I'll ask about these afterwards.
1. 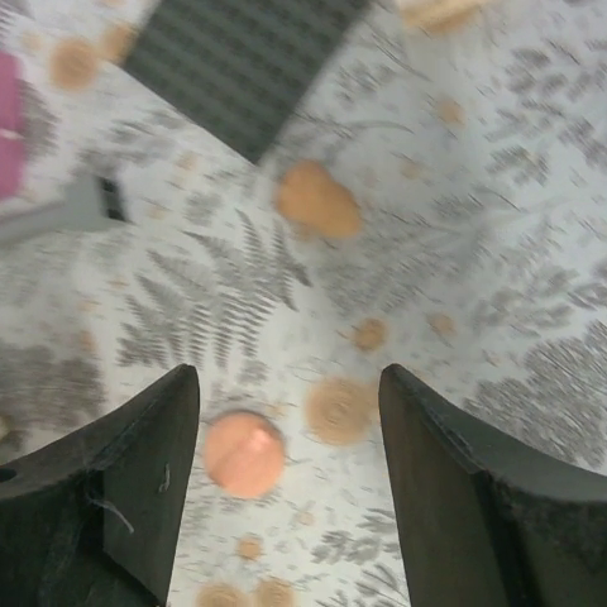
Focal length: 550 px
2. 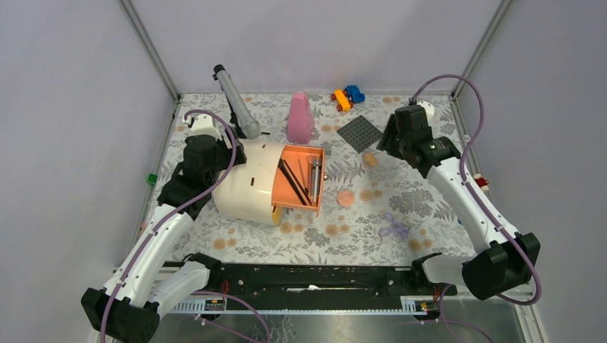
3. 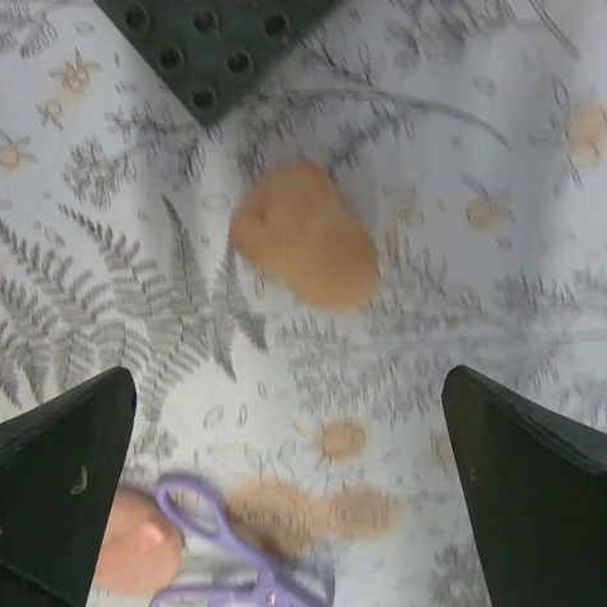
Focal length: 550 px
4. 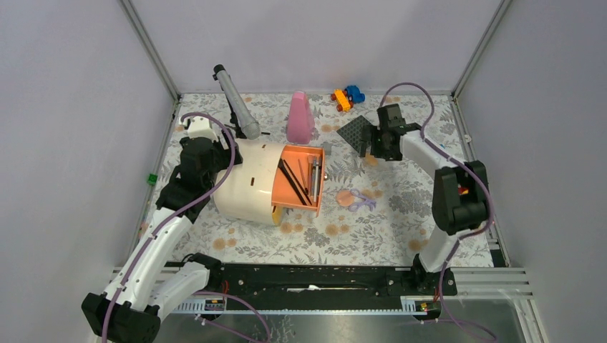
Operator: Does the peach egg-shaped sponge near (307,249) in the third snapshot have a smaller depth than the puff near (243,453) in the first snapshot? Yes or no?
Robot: Yes
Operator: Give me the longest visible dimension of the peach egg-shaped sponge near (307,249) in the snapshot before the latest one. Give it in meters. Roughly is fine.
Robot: 0.05m
